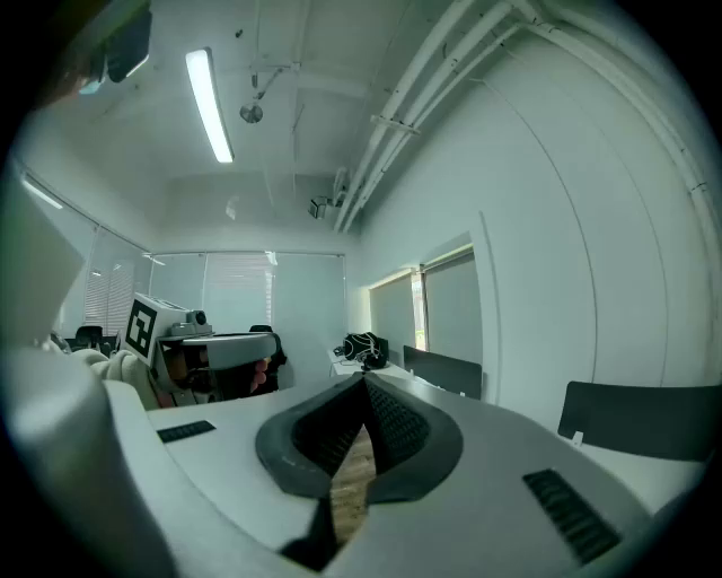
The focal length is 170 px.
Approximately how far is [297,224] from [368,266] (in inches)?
58.92

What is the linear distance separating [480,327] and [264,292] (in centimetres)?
274.1

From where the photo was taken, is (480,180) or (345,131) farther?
(345,131)

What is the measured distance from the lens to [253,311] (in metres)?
2.341

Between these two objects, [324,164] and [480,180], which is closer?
[480,180]

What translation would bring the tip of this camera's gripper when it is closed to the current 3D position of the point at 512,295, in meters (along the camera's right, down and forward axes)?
(0.772, -0.033, 0.607)

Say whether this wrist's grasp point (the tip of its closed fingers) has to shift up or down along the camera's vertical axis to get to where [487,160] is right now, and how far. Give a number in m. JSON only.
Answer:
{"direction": "up", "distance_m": 0.860}

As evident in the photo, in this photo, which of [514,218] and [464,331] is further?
[464,331]

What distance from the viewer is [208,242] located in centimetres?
215.9

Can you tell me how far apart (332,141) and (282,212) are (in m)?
1.443

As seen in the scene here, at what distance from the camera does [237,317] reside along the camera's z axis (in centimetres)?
223.4

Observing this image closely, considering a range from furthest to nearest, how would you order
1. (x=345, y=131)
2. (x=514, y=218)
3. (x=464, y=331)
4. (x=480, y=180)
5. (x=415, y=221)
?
(x=345, y=131) → (x=415, y=221) → (x=464, y=331) → (x=480, y=180) → (x=514, y=218)

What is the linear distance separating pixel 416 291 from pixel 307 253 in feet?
6.414

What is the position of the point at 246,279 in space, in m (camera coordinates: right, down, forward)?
(-1.814, -0.185, 2.368)

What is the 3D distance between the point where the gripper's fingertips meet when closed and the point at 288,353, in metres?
2.742

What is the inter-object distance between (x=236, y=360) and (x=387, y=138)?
2056mm

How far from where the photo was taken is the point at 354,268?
3021mm

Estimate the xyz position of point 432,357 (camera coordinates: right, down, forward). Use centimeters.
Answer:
(50.9, 48.4, 116.2)

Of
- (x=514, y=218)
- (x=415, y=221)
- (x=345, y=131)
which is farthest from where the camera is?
(x=345, y=131)

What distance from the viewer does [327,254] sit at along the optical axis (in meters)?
2.928

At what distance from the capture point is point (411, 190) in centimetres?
156.8

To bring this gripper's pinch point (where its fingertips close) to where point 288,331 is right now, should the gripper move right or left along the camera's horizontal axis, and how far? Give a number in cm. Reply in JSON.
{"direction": "left", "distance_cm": 114.9}

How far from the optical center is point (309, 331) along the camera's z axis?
102.48 inches

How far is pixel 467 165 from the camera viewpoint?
91.7cm

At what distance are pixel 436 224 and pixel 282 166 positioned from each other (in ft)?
8.998

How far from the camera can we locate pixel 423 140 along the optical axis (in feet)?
4.312

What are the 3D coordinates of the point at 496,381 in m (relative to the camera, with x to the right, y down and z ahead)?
(0.729, 0.490, 0.731)
